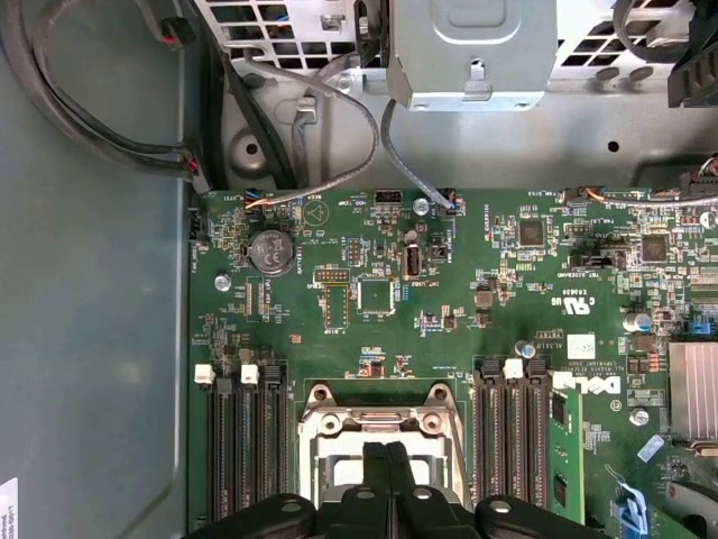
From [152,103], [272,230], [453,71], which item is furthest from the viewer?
[272,230]

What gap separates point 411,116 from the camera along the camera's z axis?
0.23 metres

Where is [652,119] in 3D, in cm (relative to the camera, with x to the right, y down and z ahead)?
(15.0, -8.0, 22.5)

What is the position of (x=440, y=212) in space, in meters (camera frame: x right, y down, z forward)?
(0.038, -0.029, 0.211)

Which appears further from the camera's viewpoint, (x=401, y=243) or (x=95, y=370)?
(x=401, y=243)

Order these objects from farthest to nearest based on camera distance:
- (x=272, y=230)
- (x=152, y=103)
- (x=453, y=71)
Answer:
1. (x=272, y=230)
2. (x=152, y=103)
3. (x=453, y=71)

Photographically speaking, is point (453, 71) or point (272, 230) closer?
point (453, 71)

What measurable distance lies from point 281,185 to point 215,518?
161 millimetres

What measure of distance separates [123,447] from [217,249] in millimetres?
93

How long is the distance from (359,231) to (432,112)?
2.96 inches

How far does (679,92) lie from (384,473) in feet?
0.56

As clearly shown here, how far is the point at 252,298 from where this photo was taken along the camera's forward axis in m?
0.21

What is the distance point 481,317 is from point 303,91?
0.15 metres

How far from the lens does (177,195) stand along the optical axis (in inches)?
8.07

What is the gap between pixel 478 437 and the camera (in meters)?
0.20

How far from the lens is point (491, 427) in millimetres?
203

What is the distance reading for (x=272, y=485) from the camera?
0.20m

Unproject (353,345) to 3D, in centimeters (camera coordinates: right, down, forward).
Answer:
(-0.3, 3.3, 20.9)

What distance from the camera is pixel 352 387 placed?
20.8 centimetres

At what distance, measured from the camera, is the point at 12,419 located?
0.356 feet

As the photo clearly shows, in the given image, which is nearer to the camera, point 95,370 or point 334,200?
point 95,370

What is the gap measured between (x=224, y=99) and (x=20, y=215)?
143mm

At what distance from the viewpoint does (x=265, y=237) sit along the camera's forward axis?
206 mm
